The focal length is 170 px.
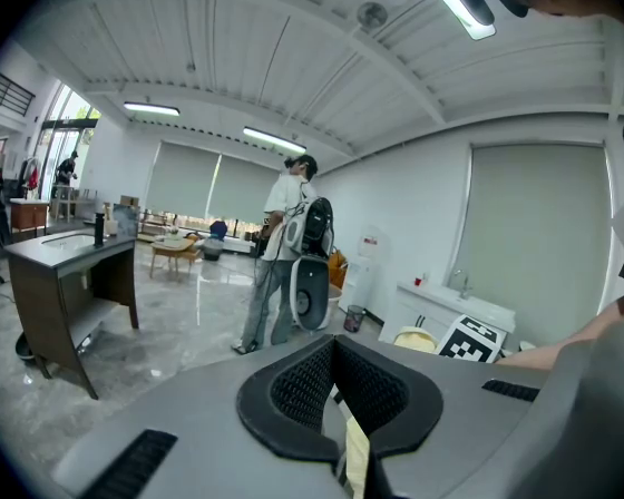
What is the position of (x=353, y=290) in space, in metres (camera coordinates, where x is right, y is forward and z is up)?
(0.577, 2.252, -0.569)

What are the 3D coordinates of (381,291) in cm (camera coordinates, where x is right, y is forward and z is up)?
(96.0, 217.0, -58.3)

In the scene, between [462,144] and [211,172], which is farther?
[211,172]

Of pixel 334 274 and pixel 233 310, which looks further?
pixel 334 274

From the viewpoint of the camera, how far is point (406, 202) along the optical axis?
79.95 inches

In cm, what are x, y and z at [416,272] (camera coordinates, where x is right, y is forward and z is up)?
(122.5, 175.8, -26.9)

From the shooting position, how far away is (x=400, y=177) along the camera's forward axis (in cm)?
215.7

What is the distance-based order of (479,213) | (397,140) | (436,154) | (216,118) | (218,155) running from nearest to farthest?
(479,213)
(436,154)
(397,140)
(216,118)
(218,155)

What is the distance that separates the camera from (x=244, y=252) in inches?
172.25

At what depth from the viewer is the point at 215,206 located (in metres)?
4.165

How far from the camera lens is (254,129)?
2.556m

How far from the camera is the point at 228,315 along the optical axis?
165.1cm

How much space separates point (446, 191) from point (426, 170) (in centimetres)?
43.8

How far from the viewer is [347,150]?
3.000 m

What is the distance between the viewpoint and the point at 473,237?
4.433 feet

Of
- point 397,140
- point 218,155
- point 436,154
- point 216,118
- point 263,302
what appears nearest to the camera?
point 263,302

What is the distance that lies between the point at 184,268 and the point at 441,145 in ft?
13.889

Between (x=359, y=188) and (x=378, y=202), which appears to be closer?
(x=378, y=202)

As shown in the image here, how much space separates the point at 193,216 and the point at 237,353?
13.746ft

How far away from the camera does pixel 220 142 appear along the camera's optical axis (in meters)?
3.765

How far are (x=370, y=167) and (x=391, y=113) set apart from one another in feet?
3.432

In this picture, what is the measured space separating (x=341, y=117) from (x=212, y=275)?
10.813ft

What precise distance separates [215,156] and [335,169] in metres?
3.206
